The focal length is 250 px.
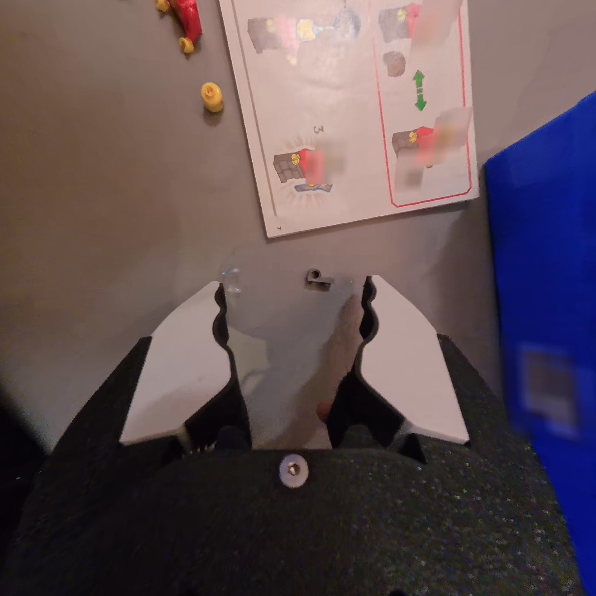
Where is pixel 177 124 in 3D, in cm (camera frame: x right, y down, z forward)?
(-6.3, -9.2, 13.2)

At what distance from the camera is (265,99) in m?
0.132

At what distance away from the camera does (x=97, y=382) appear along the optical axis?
0.496ft

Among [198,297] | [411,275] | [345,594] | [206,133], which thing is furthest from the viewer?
[411,275]

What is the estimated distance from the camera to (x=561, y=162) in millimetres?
106

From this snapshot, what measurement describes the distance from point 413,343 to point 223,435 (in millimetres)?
64

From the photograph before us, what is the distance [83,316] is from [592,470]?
0.908ft

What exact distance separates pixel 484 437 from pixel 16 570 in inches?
3.65

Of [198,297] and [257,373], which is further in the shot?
[257,373]

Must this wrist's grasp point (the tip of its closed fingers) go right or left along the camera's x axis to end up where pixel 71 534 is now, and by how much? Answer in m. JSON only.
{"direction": "left", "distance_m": 0.039}

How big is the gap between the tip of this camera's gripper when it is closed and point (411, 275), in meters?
0.074

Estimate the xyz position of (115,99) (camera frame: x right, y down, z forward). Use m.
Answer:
(-0.093, -0.101, 0.127)

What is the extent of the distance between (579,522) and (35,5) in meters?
0.374

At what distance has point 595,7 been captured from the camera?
14.0 centimetres

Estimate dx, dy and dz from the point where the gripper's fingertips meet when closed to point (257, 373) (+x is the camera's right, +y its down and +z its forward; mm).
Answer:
(-25, 58, 16)

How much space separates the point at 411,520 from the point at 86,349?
178 mm

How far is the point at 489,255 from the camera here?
0.526 ft

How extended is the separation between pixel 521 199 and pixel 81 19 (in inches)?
9.18

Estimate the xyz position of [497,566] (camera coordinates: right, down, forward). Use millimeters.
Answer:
(31, 41, 39)

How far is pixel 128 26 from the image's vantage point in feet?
0.401

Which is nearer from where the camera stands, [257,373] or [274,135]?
[274,135]

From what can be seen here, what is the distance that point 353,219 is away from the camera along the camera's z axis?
0.481 feet

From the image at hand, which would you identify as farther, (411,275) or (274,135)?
(411,275)

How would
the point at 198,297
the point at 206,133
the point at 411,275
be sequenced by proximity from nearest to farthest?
the point at 198,297
the point at 206,133
the point at 411,275

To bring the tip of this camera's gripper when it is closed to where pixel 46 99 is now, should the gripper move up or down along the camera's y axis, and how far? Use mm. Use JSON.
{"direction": "up", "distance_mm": 89}

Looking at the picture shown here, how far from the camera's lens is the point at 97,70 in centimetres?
12.4

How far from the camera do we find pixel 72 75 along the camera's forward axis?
0.124 m
